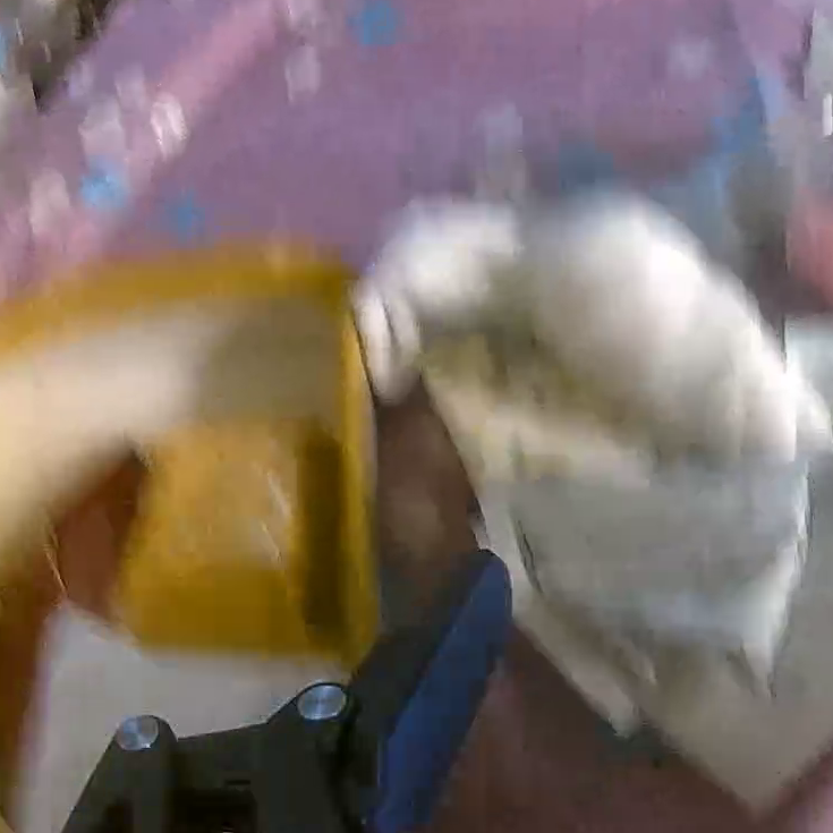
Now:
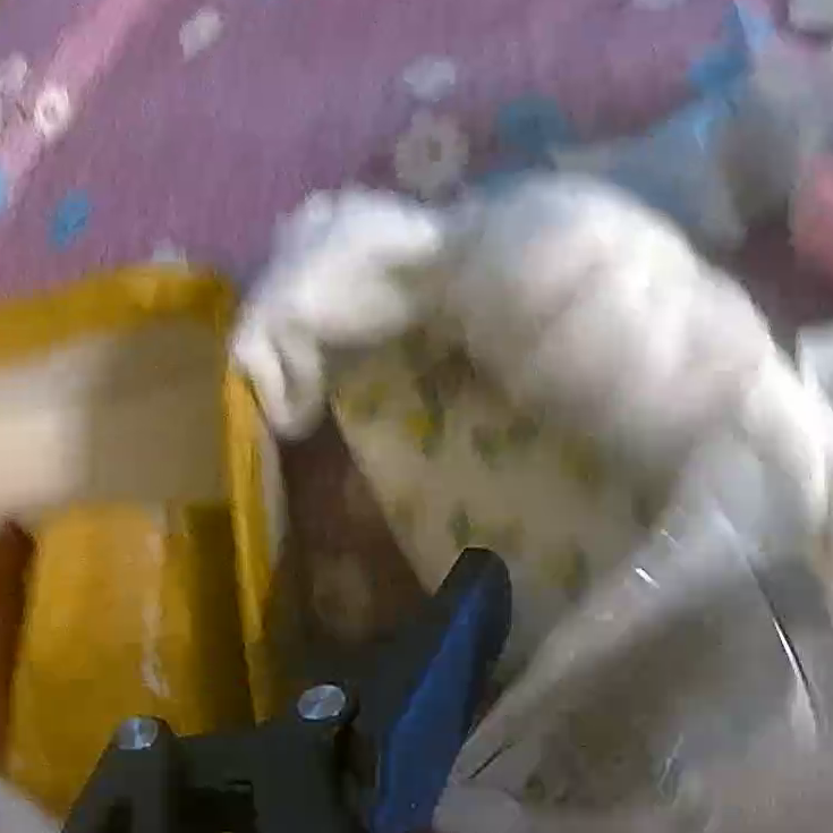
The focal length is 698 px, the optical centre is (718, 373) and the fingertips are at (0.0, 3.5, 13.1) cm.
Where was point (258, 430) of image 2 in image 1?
[363, 383]
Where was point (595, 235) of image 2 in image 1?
[631, 249]
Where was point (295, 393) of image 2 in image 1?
[397, 356]
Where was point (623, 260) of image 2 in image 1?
[653, 269]
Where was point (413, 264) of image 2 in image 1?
[490, 263]
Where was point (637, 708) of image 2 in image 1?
[645, 623]
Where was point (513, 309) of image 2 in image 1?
[568, 291]
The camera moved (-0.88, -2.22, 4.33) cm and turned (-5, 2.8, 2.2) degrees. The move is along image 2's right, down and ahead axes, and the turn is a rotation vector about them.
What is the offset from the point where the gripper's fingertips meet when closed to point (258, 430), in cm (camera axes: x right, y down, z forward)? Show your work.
Match in image 1: (363, 383)
Lens distortion: too large to triangulate
Depth by eye ≈ 11.9 cm
Right of the camera ≈ -9.3 cm
Down from the camera ≈ 1.2 cm
From the fingertips = (right, down, depth) − fingertips = (-9.3, 1.2, 11.9) − (0.0, 3.5, 13.1) = (-9.3, -2.3, -1.2) cm
Between the fingers? no
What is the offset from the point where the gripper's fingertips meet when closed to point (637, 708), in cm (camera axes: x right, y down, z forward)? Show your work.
Match in image 1: (645, 623)
Lens distortion: too large to triangulate
Depth by eye ≈ 11.4 cm
Right of the camera ≈ -1.5 cm
Down from the camera ≈ 6.0 cm
From the fingertips = (right, down, depth) − fingertips = (-1.5, 6.0, 11.4) − (0.0, 3.5, 13.1) = (-1.5, 2.5, -1.7) cm
Between the fingers? no
